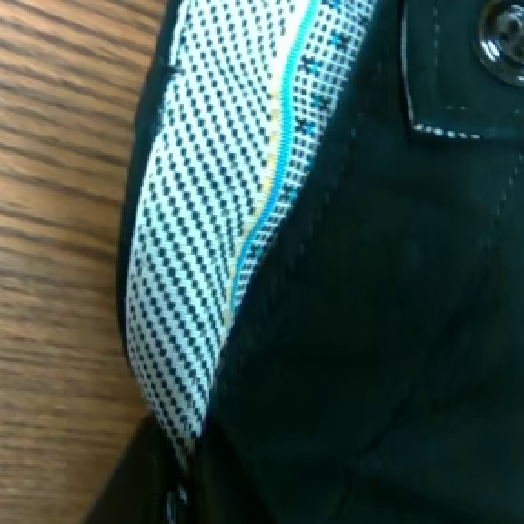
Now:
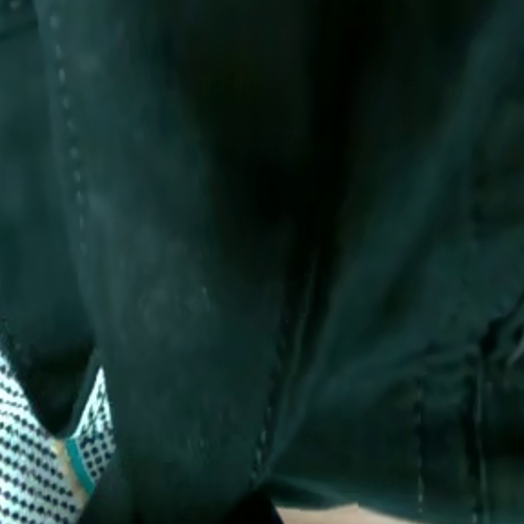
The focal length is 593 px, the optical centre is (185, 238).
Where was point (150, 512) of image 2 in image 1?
on the gripper
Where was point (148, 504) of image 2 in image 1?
on the gripper
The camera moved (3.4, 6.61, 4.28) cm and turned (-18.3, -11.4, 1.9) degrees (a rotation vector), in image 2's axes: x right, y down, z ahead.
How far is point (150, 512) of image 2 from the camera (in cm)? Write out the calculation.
Match in image 1: it moves with the camera, so can't triangulate
Depth by eye ≈ 6.7 cm
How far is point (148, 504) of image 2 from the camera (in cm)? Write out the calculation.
Match in image 1: it moves with the camera, so can't triangulate
Depth by eye ≈ 6.8 cm
